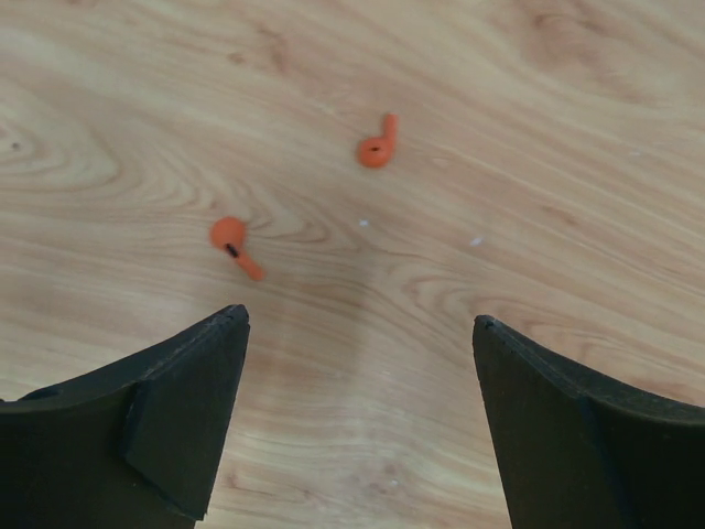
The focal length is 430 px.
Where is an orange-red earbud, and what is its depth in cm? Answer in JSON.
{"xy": [376, 151], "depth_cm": 21.6}
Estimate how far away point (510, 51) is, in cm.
24.9
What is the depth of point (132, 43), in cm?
20.0
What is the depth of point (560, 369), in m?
0.094
